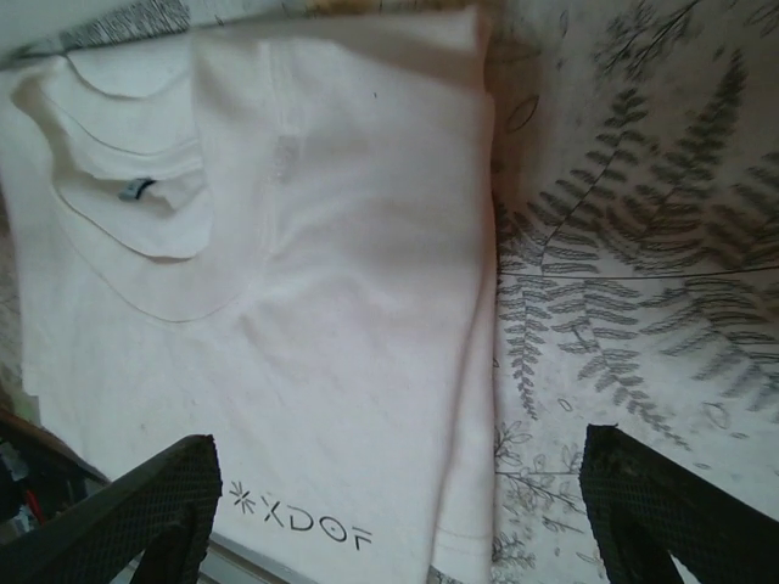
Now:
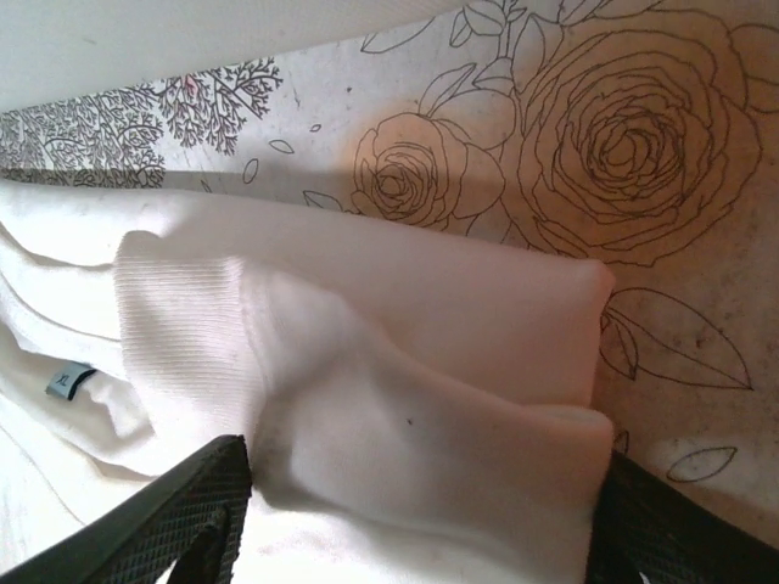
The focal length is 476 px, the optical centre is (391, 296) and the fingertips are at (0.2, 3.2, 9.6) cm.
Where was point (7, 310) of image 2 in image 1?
[86, 151]
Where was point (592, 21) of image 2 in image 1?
out of view
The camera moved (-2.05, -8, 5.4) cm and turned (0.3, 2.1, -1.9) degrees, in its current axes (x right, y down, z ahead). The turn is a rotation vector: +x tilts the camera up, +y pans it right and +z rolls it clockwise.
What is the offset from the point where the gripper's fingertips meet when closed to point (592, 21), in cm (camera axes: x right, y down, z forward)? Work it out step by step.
In image 1: out of view, so can't triangulate
Depth by eye ≈ 7.7 cm
Right of the camera = (x - centre x) × depth / focal length = (592 - 391) × 7.7 / 476 = 3.3 cm
Down from the camera = (y - centre y) × depth / focal length = (21 - 296) × 7.7 / 476 = -4.4 cm
Offset = (right, down, depth) - fingertips = (3.3, -4.4, 7.7) - (0.2, 3.2, 9.6) = (3.1, -7.6, -1.9) cm
Between the fingers? no
